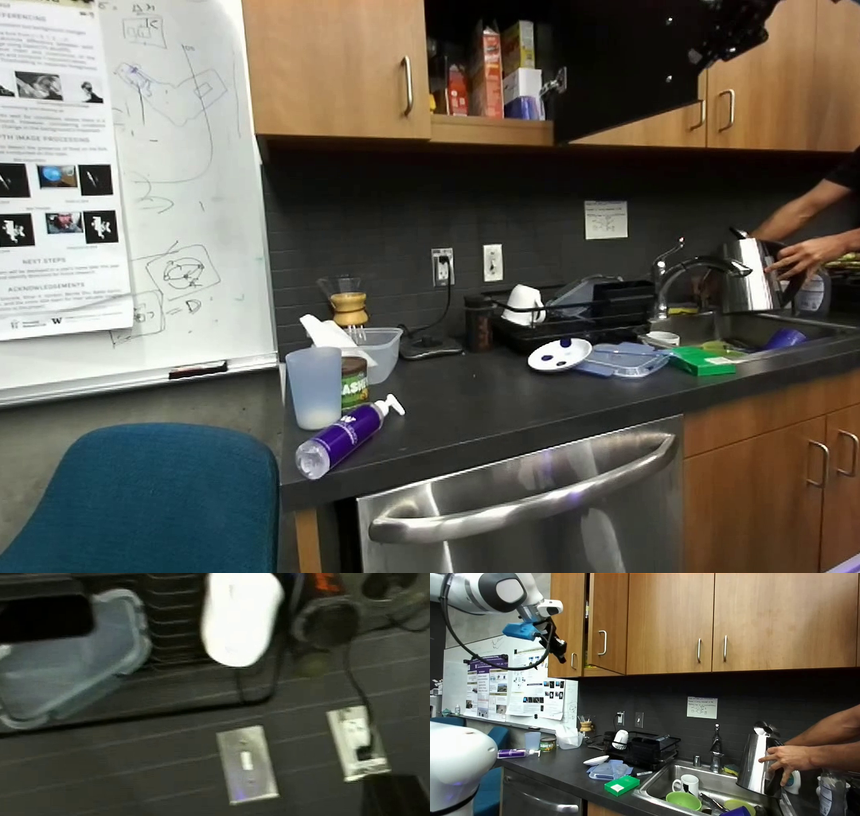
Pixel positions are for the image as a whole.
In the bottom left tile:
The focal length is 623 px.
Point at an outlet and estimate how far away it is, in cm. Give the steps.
Pixel: (358, 743)
Opposite edges: (335, 748), (377, 736)
Apparent span = sqrt((377 - 335)^2 + (748 - 736)^2) = 44 px
True span ≈ 6.6 cm
Distance = focal length * true span / apparent span = 623 * 6.6 / 44 = 93.5 cm
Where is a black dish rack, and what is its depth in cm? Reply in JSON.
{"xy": [182, 615], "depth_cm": 81.2}
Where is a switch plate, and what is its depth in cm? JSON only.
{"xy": [247, 765], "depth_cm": 89.5}
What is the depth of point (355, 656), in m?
0.985
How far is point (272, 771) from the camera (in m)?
0.892
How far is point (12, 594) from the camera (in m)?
0.548
